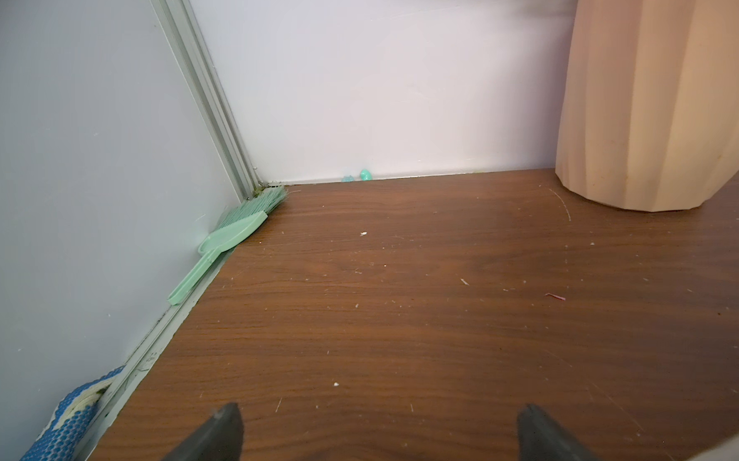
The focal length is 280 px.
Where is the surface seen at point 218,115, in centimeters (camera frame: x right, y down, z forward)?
(-23.4, -16.6, 44.8)

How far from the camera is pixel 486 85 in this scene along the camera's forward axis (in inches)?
15.94

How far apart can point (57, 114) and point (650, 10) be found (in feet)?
1.66

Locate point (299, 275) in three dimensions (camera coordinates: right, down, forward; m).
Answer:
(-0.075, 0.046, 0.300)

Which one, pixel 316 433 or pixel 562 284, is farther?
pixel 562 284

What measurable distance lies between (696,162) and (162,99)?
597 mm

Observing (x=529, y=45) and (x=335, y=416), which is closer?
(x=335, y=416)

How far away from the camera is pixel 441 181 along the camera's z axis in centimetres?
41.8

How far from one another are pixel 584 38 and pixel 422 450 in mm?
354

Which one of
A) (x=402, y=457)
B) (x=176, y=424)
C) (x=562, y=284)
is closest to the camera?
(x=402, y=457)

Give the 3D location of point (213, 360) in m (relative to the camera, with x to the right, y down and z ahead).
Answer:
(-0.130, 0.102, 0.232)

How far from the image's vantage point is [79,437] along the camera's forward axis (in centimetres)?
20.4

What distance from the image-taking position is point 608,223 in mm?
294

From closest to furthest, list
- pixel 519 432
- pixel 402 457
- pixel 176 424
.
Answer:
pixel 519 432 < pixel 402 457 < pixel 176 424

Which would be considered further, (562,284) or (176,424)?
(562,284)

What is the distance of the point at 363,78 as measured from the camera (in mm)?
419

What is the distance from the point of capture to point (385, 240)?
1.065 feet

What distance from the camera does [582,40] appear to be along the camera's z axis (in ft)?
0.88

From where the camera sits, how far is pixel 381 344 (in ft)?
0.72

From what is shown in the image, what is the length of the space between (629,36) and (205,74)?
49.4cm

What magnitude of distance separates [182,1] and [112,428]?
458 millimetres

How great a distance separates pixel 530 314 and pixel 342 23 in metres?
0.40

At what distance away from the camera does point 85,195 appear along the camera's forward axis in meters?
0.28
